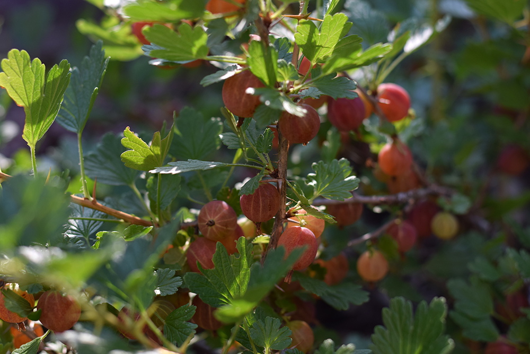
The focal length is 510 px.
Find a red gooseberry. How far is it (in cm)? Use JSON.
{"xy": [240, 94], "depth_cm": 17.5}
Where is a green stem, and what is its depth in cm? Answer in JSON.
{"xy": [82, 169], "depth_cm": 20.7}
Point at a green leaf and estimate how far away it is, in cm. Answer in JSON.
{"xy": [82, 89], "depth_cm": 21.9}
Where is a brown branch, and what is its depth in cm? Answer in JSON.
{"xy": [388, 197], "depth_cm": 24.4}
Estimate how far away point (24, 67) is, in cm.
19.2
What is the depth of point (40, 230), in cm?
14.2
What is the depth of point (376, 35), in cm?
25.4
